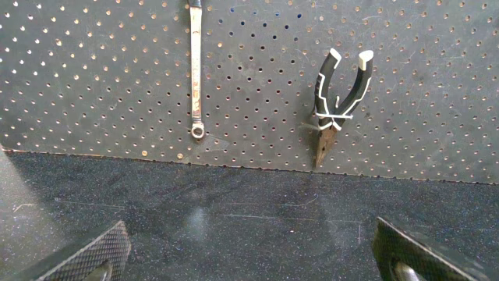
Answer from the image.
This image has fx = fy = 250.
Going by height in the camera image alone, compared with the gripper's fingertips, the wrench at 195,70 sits higher.
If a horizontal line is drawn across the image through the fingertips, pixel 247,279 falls below it.
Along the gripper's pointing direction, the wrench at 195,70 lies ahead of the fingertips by 9.6 in.
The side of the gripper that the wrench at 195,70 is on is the left.
